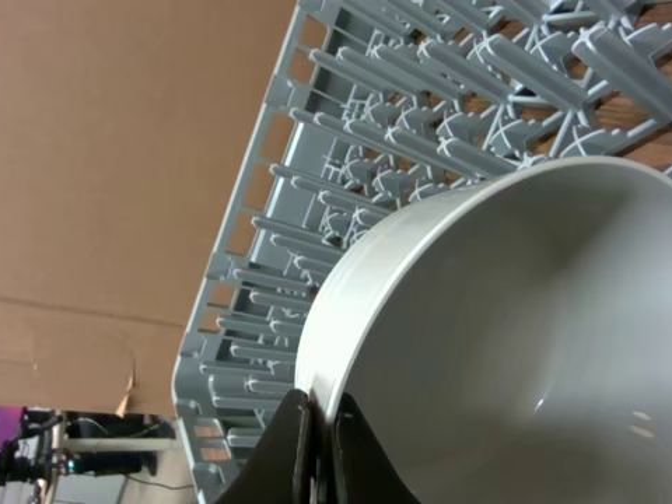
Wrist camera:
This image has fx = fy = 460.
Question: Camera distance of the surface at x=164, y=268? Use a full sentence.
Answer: The picture puts the surface at x=164, y=268 at a depth of 60.2 centimeters.

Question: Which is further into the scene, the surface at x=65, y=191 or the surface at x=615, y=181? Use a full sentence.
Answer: Checking the surface at x=65, y=191 against the surface at x=615, y=181, the farther from the camera turns out to be the surface at x=65, y=191.

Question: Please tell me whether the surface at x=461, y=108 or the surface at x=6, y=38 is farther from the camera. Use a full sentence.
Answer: When the surface at x=461, y=108 and the surface at x=6, y=38 are compared by camera distance, the farther is the surface at x=6, y=38.

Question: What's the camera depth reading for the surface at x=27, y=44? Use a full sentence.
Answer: The camera is separated from the surface at x=27, y=44 by 46.6 centimeters.

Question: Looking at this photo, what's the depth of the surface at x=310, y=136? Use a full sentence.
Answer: The distance from the camera to the surface at x=310, y=136 is 46.5 centimeters.

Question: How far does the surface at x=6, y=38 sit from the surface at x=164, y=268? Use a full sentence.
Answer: The real-world distance between the surface at x=164, y=268 and the surface at x=6, y=38 is approximately 30.4 centimeters.

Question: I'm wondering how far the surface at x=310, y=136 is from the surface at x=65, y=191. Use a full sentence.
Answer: distance from the surface at x=65, y=191 to the surface at x=310, y=136 is roughly 30.0 centimeters

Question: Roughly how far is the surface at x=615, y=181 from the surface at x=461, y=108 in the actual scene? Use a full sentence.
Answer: From the surface at x=615, y=181 to the surface at x=461, y=108 it is 23.9 centimeters.

